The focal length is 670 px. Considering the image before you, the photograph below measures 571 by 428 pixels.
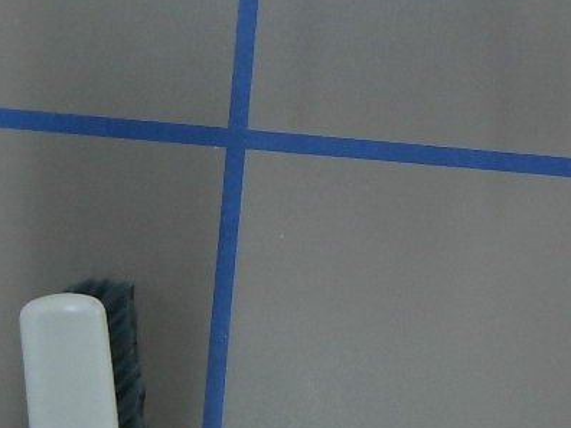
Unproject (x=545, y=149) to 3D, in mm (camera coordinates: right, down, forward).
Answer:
(136, -34, 339)

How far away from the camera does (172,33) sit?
352 mm

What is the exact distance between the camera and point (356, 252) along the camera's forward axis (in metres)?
0.346

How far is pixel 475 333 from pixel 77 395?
196mm

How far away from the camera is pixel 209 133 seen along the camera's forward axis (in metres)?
0.351

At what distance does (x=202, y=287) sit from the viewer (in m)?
0.352

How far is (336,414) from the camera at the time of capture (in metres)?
0.347

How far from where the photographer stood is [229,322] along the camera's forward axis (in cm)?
35.1

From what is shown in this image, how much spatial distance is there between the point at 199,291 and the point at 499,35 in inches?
8.07

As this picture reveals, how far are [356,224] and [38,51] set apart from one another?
0.610ft

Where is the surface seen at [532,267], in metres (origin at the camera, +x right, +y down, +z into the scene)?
(0.130, 0.028, 0.339)

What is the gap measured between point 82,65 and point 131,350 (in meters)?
0.148

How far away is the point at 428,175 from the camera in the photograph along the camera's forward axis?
343 mm

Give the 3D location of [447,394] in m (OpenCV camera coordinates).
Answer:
(0.085, 0.095, 0.343)

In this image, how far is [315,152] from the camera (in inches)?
13.66

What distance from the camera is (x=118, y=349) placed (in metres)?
0.343

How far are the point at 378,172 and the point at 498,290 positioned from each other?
0.290 ft

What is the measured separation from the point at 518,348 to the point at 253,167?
168mm
